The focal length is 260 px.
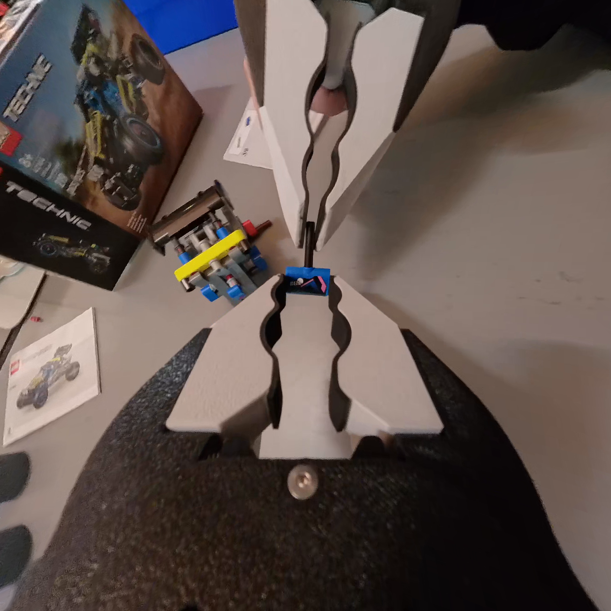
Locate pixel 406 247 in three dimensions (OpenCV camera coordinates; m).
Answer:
(0.077, -0.044, 0.195)

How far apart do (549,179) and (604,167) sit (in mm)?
28

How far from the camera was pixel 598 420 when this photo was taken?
13.4 centimetres

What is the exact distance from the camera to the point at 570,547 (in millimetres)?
124

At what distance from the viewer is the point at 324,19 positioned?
11.4 cm

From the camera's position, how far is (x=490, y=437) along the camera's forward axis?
0.062m

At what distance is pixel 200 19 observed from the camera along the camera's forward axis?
365mm

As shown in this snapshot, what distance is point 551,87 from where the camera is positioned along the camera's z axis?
192 mm

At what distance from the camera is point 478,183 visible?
0.626 feet

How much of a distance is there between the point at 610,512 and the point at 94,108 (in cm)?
45.3

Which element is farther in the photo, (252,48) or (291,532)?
(252,48)

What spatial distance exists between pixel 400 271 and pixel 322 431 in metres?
0.127

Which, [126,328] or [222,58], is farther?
[222,58]

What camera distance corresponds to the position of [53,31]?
0.661 feet

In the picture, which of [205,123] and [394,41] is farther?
[205,123]

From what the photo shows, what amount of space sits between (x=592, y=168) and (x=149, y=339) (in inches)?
14.77

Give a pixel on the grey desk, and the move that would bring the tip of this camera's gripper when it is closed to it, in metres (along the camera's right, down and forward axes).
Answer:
(495,264), offset (0.127, -0.013, 0.019)

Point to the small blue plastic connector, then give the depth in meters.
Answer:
[308, 280], 0.140 meters

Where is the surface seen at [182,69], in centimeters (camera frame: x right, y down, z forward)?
(-18.7, -35.7, 38.8)
